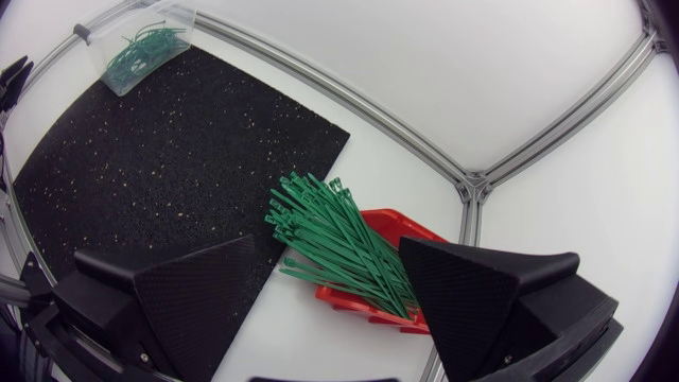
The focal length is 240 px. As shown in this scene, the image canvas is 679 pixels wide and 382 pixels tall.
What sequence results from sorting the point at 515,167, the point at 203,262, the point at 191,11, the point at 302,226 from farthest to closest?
the point at 515,167 → the point at 191,11 → the point at 302,226 → the point at 203,262

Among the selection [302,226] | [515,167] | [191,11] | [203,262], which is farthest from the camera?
[515,167]

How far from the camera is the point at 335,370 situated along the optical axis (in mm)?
296

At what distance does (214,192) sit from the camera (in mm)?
356

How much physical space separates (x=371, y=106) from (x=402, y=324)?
458mm

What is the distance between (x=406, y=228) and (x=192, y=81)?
0.506m

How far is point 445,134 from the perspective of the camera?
0.544 meters

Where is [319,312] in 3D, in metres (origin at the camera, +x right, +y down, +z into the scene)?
(-0.015, 0.211, 0.340)

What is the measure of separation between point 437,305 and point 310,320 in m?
0.321

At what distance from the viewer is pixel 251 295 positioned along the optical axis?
0.308 m

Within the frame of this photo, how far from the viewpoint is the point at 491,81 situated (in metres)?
0.390

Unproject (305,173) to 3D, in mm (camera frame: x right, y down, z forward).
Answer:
(-44, -10, 431)

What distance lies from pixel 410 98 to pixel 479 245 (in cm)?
38.6

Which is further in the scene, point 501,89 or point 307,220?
point 501,89

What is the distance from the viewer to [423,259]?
0.082 metres

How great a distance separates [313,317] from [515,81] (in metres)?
0.584

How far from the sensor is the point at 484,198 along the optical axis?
0.539 m

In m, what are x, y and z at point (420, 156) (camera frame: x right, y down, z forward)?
(0.229, -0.057, 0.577)

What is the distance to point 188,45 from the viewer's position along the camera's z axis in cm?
45.5

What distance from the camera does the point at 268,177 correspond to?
0.402m

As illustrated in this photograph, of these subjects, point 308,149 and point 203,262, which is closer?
point 203,262

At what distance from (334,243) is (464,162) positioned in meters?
0.454
